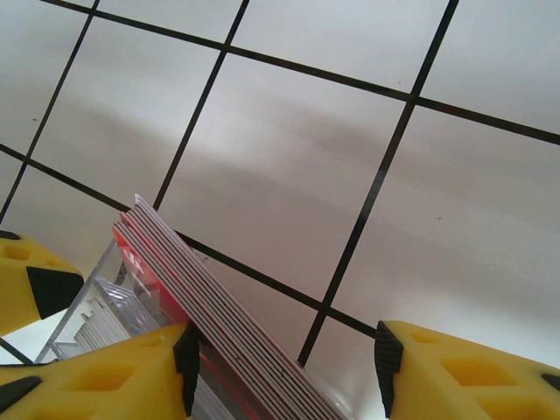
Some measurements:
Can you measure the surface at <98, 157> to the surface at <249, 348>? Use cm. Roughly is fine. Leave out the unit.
16
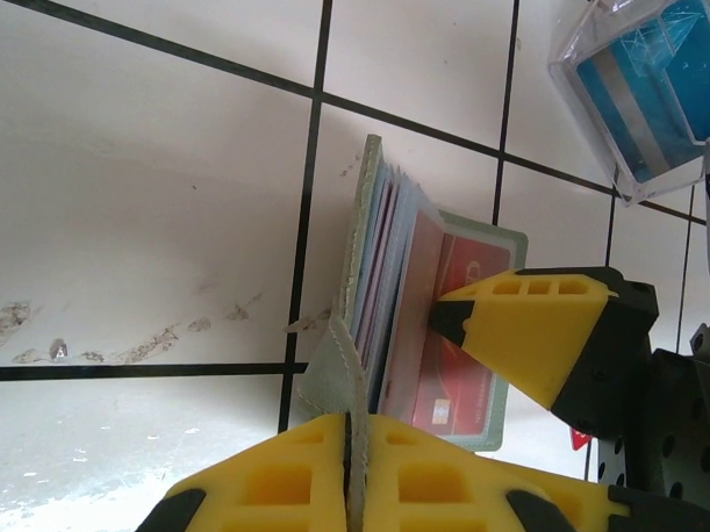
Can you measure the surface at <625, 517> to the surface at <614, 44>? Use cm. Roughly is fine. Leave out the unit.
22
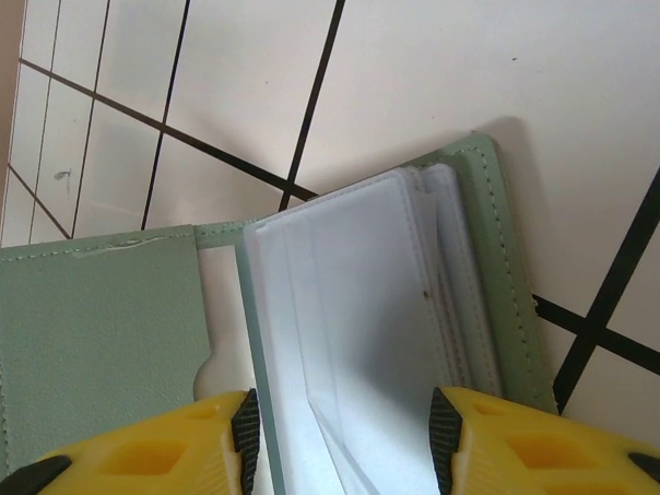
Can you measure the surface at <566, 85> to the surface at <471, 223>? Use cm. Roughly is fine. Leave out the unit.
4
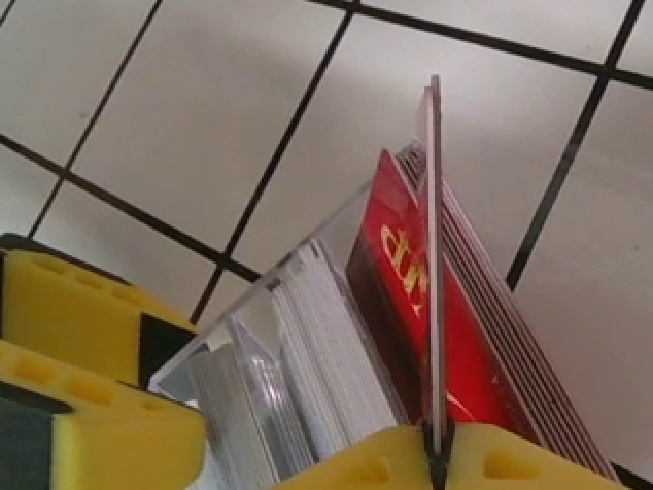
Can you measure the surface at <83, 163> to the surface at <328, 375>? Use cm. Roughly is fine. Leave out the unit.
21
